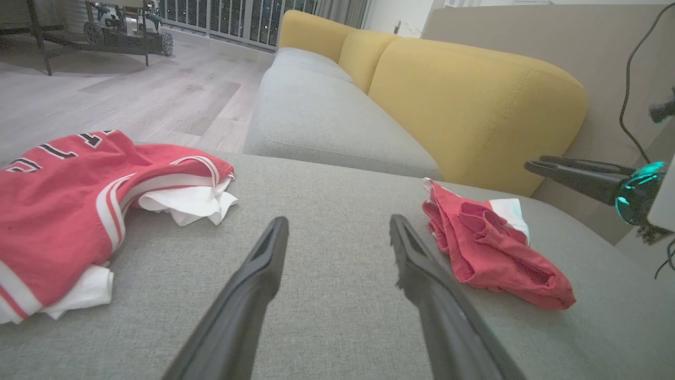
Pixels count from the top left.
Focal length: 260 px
Which is nearer to the camera, would you say: the yellow backrest seen at (488, 104) or the red garment seen at (498, 264)?
The red garment.

wondering how long the red garment seen at (498, 264) is
Use centimeters.
18.8 cm.

Range to the grey sofa seat seen at (340, 333)? Use centimeters.
21.8 cm.

